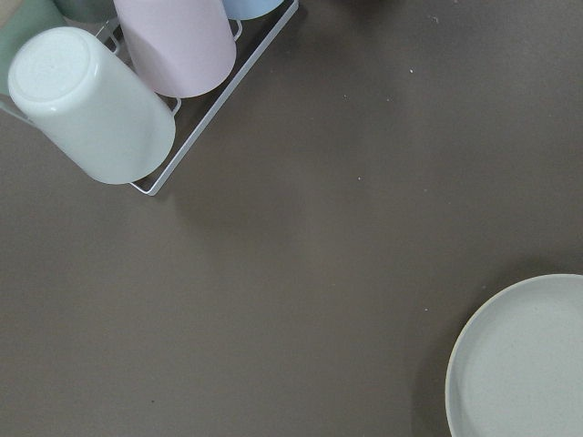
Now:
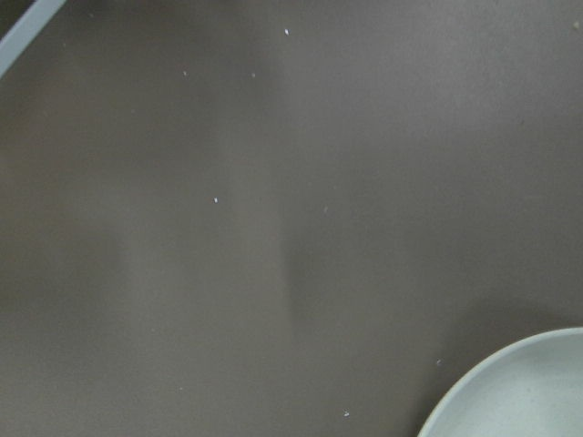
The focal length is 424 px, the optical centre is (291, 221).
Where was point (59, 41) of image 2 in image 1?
[268, 68]
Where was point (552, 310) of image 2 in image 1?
[559, 265]
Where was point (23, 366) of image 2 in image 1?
[247, 261]
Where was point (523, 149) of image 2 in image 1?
[557, 163]
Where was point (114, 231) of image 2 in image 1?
[299, 191]
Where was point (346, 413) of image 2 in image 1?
[426, 309]
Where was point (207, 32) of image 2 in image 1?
[360, 68]
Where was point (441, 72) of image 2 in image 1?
[510, 106]
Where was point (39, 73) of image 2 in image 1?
[256, 89]
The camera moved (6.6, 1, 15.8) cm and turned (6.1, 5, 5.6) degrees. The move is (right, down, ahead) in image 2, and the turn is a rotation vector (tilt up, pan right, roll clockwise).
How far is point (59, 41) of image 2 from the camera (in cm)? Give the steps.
In image 1: (268, 68)
Lens distortion: small
With the camera's turn undone = (268, 68) rotated by (-6.1, -5, -5.6) degrees = (220, 121)
Disparity in x = 220 - 59 = 161 px
Pixels from centre = 220 - 291 = -71 px
Depth = (focal length * move right - pixels from centre * move ahead) / disparity = (424 * 6.6 - (-71) * 15.8) / 161 = (2798.4 - (-1121.8)) / 161 = 3920.2 / 161 = 24.3 cm
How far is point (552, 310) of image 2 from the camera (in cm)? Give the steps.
In image 1: (559, 265)
Lens distortion: small
With the camera's turn undone = (559, 265) rotated by (-6.1, -5, -5.6) degrees = (518, 284)
Disparity in x = 518 - 552 = -34 px
Pixels from centre = 518 - 291 = 227 px
Depth = (focal length * move right - pixels from centre * move ahead) / disparity = (424 * 6.6 - 227 * 15.8) / (-34) = (2798.4 - 3586.6) / (-34) = -788.2 / (-34) = 23.2 cm
